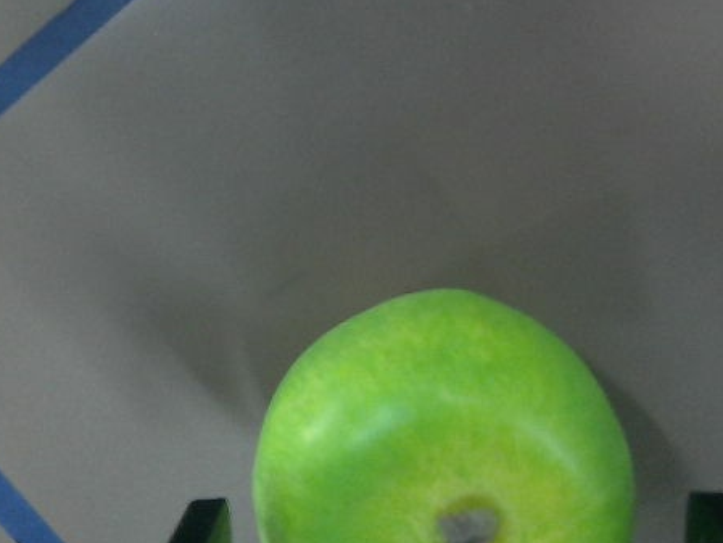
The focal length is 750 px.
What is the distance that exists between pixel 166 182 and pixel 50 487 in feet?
0.284

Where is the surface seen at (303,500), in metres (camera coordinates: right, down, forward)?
(-0.010, 0.040, 0.134)

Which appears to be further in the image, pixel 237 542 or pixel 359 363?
pixel 237 542

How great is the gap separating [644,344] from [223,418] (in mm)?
110

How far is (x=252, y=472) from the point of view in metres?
0.199

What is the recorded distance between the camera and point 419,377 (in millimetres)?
133

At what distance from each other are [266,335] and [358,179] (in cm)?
4.7

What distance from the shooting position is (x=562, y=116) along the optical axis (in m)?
0.184

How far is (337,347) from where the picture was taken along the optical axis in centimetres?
14.9

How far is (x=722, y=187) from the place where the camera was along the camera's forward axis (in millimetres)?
183

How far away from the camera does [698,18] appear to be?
179 mm

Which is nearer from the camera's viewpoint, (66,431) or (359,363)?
(359,363)

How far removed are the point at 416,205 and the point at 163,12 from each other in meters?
0.079

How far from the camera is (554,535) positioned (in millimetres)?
128

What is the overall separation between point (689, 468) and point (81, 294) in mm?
164

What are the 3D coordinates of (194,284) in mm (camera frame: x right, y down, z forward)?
(-43, 3, 194)

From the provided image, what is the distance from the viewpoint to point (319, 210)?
0.190 m

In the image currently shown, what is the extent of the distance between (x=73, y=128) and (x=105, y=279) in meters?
0.039

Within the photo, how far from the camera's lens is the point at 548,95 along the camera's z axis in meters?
0.183

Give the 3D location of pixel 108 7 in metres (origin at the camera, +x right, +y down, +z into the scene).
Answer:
(-0.063, -0.066, 0.187)
